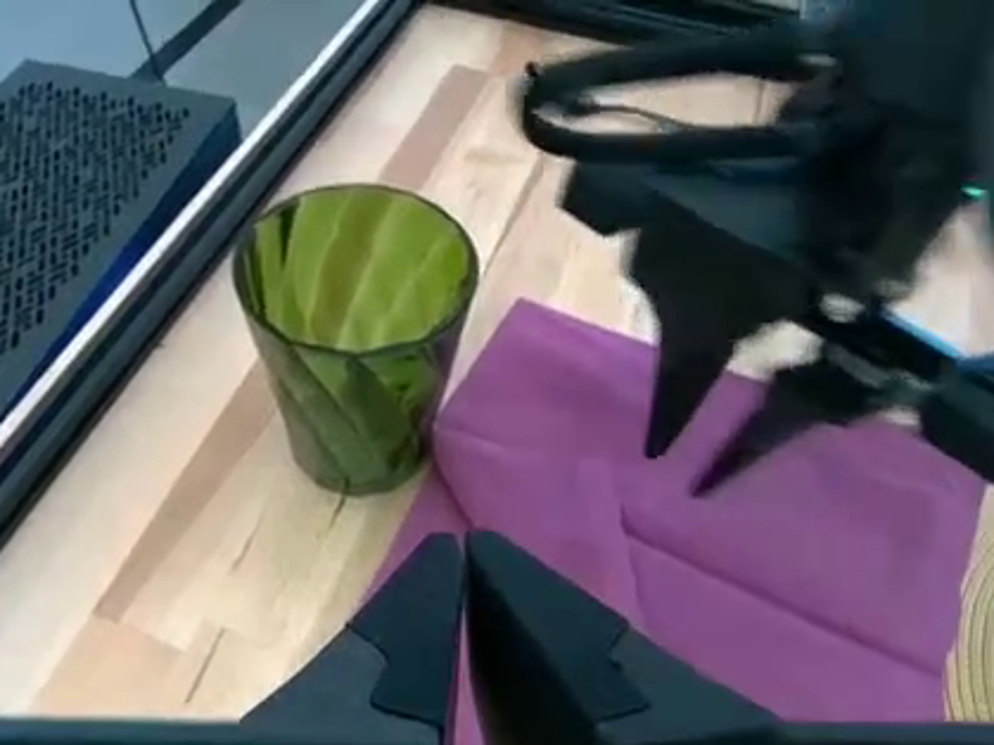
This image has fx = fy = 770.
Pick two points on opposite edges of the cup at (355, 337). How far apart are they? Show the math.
Physical span ≈ 7.9 cm
Endpoints: (266, 368), (470, 298)
Span in pixels = √((470 − 266)² + (368 − 298)²) = 216 px
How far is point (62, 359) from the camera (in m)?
0.39
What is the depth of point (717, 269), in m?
0.24
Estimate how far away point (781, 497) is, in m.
0.36
